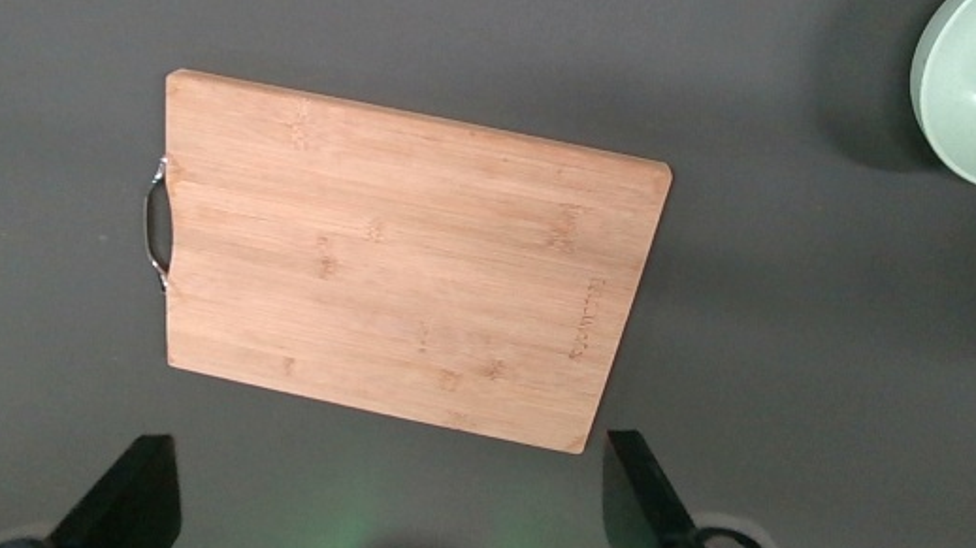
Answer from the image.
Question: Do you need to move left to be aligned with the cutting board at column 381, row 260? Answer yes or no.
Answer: Yes

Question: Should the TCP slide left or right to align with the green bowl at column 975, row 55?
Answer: right

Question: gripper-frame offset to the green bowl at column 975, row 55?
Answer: Right: 31.1 cm, up: 12.4 cm, forward: 25.5 cm

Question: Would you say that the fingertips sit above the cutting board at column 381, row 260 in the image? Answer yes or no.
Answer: No

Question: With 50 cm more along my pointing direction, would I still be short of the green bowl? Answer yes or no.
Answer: No

